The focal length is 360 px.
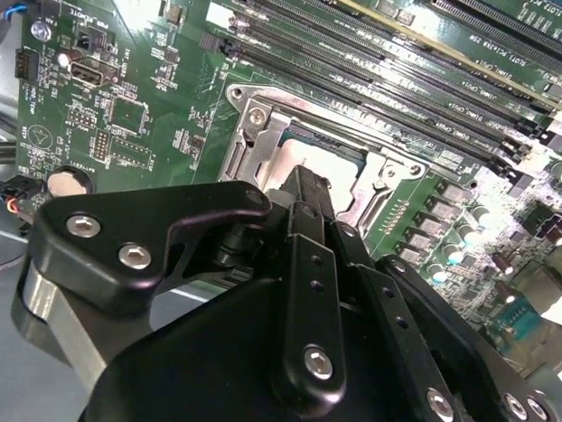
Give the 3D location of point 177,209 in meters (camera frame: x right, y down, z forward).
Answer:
(-0.026, 0.000, 0.088)

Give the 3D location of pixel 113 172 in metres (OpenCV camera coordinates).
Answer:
(-0.088, -0.020, 0.187)

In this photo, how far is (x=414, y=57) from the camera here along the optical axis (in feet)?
0.501

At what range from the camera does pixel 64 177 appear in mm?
182

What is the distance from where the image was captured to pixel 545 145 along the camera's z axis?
0.153 m

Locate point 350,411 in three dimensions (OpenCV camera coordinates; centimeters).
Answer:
(1.3, 3.7, 6.5)

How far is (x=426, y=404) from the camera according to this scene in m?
0.065

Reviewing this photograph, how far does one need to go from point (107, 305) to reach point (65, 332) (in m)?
0.010

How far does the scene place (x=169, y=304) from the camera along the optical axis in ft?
0.674

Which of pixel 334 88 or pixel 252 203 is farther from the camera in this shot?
pixel 334 88

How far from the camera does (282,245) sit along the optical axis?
10.2 cm

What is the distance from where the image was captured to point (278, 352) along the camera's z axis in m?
0.064

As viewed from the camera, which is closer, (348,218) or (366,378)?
(366,378)

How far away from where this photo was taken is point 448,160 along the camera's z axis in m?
0.177

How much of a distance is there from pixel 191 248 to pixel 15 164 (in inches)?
6.01

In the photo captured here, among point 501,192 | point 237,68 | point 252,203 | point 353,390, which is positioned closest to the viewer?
point 353,390

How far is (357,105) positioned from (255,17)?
58mm

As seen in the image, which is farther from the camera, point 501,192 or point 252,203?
point 501,192

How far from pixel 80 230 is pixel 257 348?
4.1 cm

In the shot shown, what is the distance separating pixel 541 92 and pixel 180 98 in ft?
0.541

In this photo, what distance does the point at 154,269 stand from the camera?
7.0 cm

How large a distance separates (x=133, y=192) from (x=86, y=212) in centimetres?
1.4

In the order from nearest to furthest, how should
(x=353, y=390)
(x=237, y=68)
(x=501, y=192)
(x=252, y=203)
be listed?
(x=353, y=390) < (x=252, y=203) < (x=237, y=68) < (x=501, y=192)
